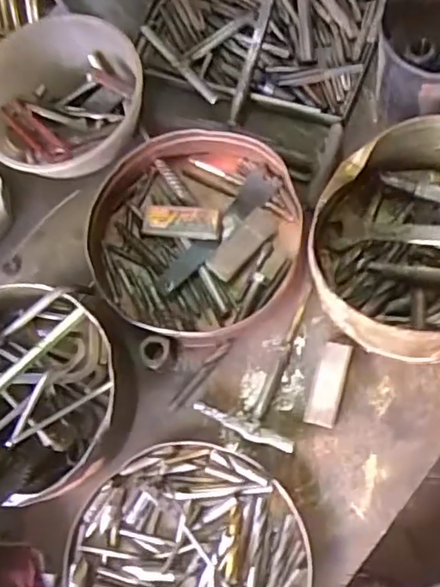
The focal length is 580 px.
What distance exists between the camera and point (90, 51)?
61.0 cm

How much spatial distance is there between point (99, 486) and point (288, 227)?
29.5 cm

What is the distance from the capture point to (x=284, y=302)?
538 mm

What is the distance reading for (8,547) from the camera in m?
0.503

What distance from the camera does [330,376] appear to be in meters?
0.505

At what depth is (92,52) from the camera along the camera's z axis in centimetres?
61.0

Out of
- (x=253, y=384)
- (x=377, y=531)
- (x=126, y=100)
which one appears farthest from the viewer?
(x=126, y=100)

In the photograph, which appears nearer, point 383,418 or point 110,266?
point 383,418

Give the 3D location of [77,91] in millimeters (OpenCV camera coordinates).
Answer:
(-144, -204, 618)

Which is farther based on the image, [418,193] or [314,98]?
[314,98]

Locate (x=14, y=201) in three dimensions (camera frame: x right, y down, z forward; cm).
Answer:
(-20.7, -9.2, 61.0)

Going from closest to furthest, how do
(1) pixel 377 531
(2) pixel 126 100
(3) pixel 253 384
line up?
(1) pixel 377 531 → (3) pixel 253 384 → (2) pixel 126 100

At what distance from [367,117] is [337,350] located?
0.811 ft

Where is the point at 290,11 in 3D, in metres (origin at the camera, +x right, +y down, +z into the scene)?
(0.074, -0.290, 0.620)

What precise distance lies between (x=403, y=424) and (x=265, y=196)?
25.3 cm

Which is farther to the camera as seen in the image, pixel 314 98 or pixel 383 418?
pixel 314 98

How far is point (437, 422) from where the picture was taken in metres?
0.490

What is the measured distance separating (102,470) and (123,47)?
0.403 meters

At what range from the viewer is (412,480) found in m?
0.483

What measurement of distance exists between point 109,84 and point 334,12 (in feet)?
0.784

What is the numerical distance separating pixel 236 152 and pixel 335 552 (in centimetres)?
38.3

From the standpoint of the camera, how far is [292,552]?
18.49 inches

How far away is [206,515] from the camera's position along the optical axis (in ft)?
1.608
